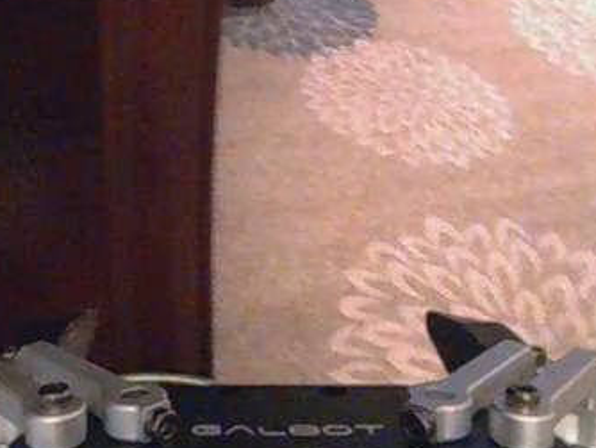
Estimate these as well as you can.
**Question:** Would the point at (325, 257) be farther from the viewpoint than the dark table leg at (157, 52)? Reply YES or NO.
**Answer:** YES

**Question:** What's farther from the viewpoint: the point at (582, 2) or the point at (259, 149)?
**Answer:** the point at (582, 2)

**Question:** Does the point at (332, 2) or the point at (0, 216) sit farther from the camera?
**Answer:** the point at (332, 2)

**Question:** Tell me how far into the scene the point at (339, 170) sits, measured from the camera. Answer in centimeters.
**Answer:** 94.1 centimeters

